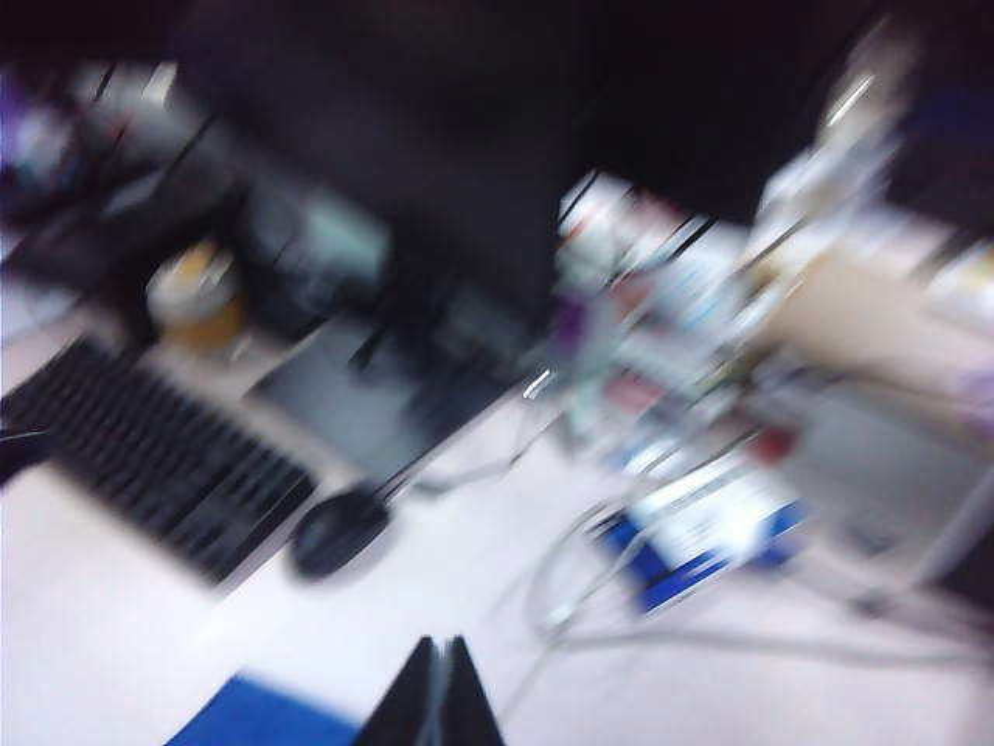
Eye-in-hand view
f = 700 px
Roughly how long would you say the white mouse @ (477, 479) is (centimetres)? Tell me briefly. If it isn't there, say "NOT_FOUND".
NOT_FOUND
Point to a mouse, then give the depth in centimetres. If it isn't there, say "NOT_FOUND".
(337, 530), 66.3 centimetres
